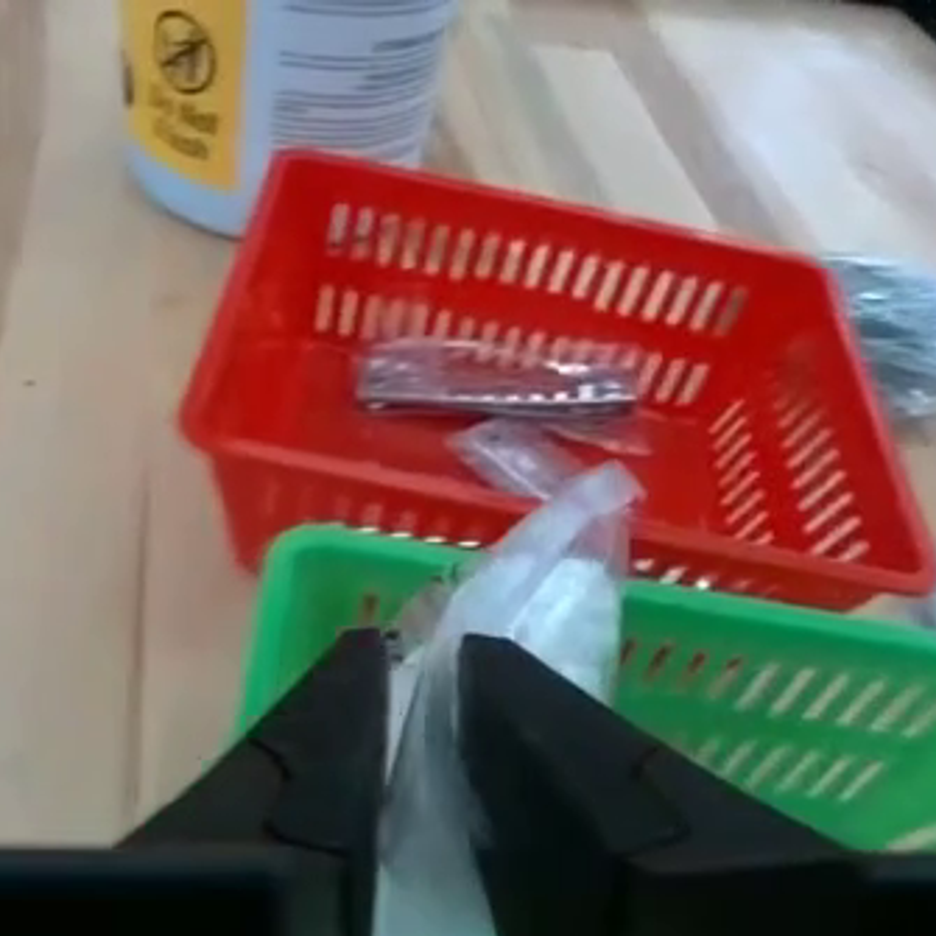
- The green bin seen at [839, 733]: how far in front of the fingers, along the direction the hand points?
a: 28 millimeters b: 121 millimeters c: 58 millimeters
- c
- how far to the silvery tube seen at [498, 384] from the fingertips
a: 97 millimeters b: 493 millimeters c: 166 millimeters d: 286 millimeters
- c
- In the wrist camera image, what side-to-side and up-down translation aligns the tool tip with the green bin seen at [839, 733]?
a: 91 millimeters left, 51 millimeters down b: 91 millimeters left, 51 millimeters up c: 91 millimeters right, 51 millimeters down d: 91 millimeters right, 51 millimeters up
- c
